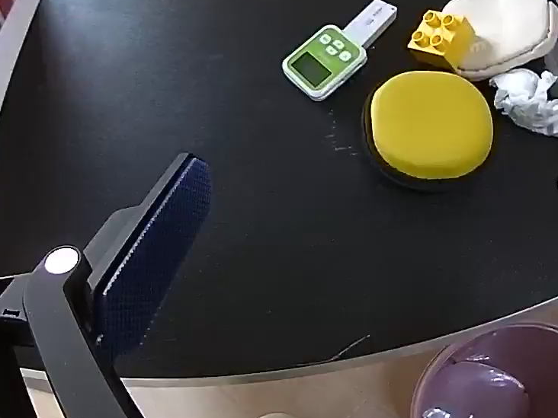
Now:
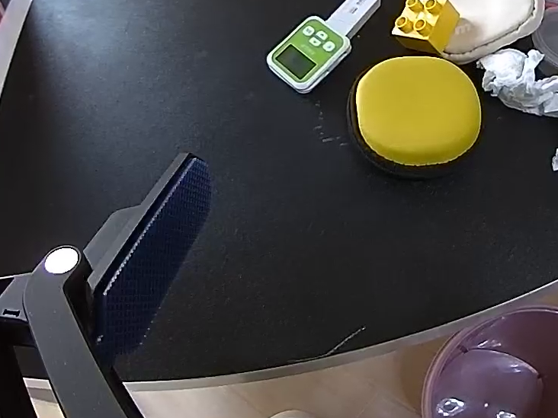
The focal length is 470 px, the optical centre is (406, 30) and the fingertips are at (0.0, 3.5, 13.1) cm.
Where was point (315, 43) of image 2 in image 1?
[332, 52]
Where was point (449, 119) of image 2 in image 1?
[461, 135]
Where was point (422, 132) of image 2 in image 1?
[434, 146]
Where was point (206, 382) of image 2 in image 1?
[202, 382]
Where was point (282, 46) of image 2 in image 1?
[298, 53]
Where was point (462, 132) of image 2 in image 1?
[473, 148]
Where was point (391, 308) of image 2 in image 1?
[396, 318]
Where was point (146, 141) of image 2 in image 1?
[157, 140]
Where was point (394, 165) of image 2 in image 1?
[405, 177]
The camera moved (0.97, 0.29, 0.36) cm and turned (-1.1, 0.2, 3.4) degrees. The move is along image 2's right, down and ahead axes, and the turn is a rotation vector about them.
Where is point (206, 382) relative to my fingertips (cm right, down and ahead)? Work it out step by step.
Same point in image 1: (202, 382)
Lens distortion: too large to triangulate
Estimated depth ≈ 15.8 cm
Right of the camera ≈ -9.3 cm
Down from the camera ≈ 16.4 cm
From the fingertips = (right, down, depth) - fingertips = (-9.3, 16.4, 15.8) - (0.0, 3.5, 13.1) = (-9.3, 12.9, 2.7) cm
Between the fingers? no
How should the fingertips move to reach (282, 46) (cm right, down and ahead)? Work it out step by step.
Same point in image 1: (298, 53)
Lens distortion: too large to triangulate
Estimated depth ≈ 30.0 cm
Right of the camera ≈ -8.1 cm
Down from the camera ≈ 1.1 cm
From the fingertips = (right, down, depth) - fingertips = (-8.1, 1.1, 30.0) - (0.0, 3.5, 13.1) = (-8.1, -2.4, 16.9) cm
Between the fingers? no
